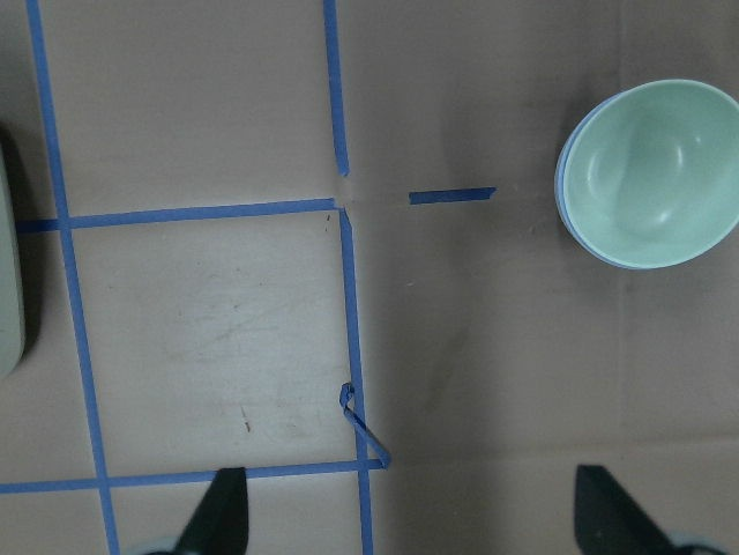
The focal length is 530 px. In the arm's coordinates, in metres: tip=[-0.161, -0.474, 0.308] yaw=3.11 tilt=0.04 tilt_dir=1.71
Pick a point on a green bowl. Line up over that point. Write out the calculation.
Green bowl: pixel (648, 187)
Spot straight below the gripper: (384, 292)
Offset right in the picture ≈ 0.218 m
Offset up in the picture ≈ 0.089 m
Picture right, in the arm's axes = (cos(yaw), sin(yaw)) = (cos(3.11), sin(3.11)) = (-1.000, 0.032)
Picture up, in the arm's axes = (-sin(yaw), cos(yaw)) = (-0.032, -1.000)
Move = offset right * picture right + offset up * picture up = 0.218 * (-1.000, 0.032) + 0.089 * (-0.032, -1.000) = (-0.221, -0.082) m
Goal = tip + move = (-0.161, -0.474) + (-0.221, -0.082) = (-0.382, -0.556) m
Distance to move = sqrt((-0.221)^2 + (-0.082)^2) = 0.236 m
Lined up before moving (within 0.02 m)? 0.236 >= 0.02, so no
